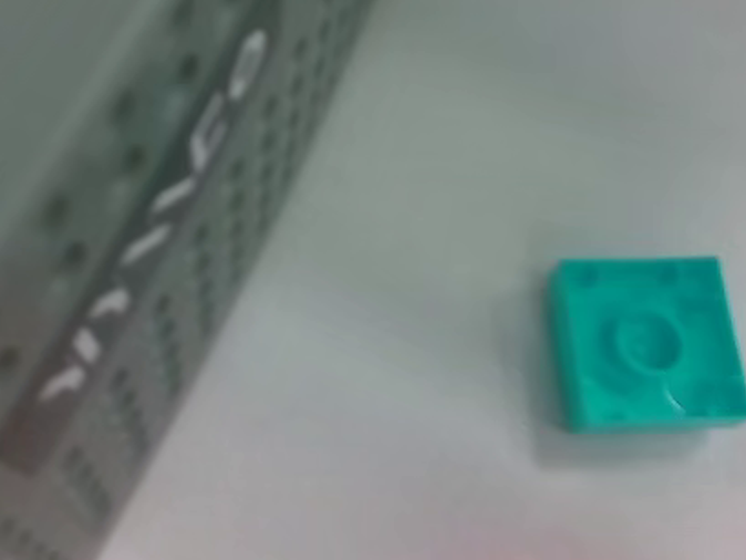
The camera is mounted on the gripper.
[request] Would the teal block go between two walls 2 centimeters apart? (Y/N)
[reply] N
